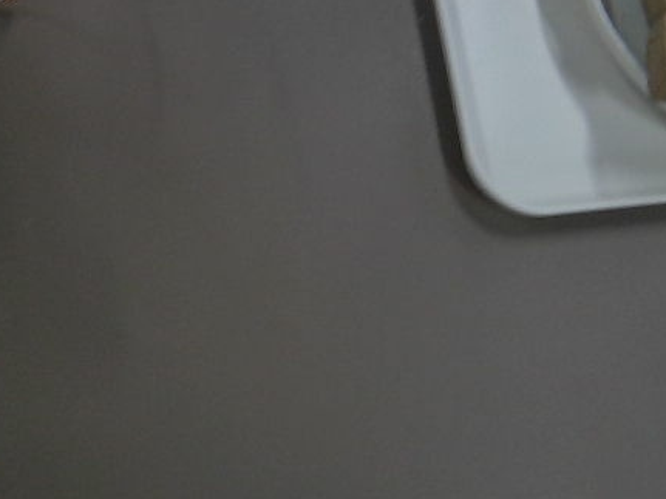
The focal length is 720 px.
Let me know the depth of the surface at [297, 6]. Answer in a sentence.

The surface at [297, 6] appears at a camera distance of 33.5 centimeters.

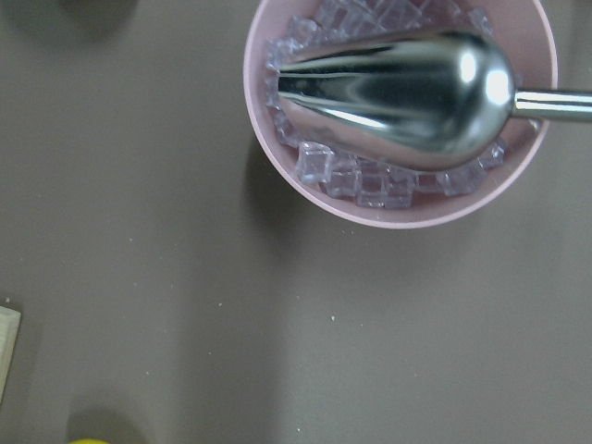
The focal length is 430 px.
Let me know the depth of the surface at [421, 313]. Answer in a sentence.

The surface at [421, 313] appears at a camera distance of 34.7 centimeters.

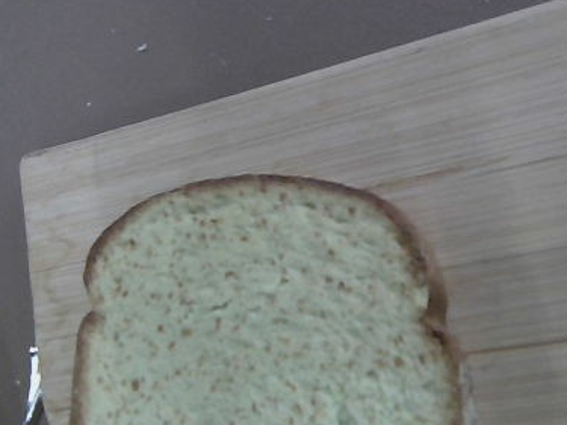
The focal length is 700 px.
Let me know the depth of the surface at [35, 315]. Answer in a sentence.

The surface at [35, 315] appears at a camera distance of 24.3 centimeters.

